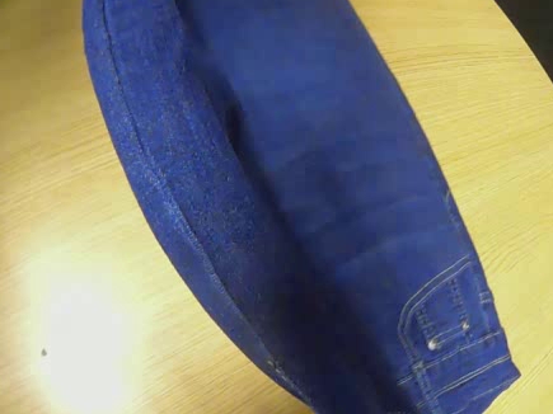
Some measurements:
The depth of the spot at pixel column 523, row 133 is 38 cm.
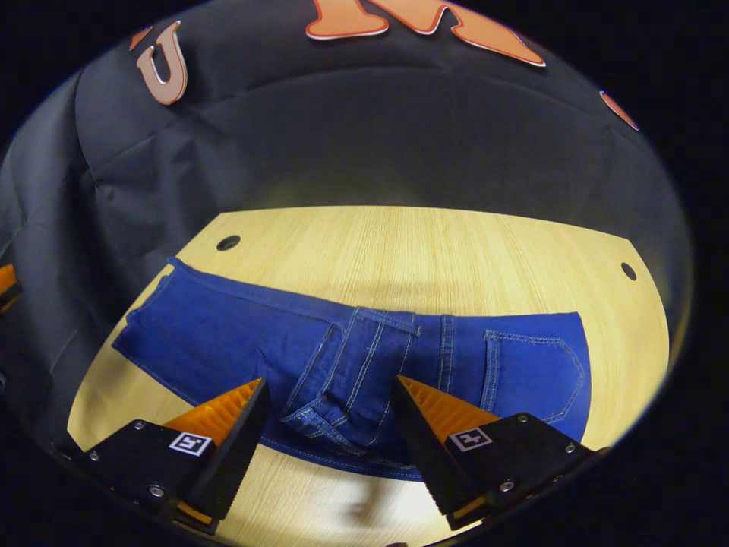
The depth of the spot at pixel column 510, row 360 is 17 cm.
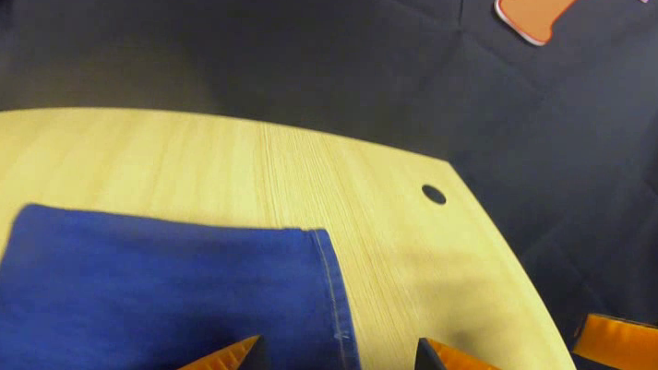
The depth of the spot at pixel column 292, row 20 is 34 cm.
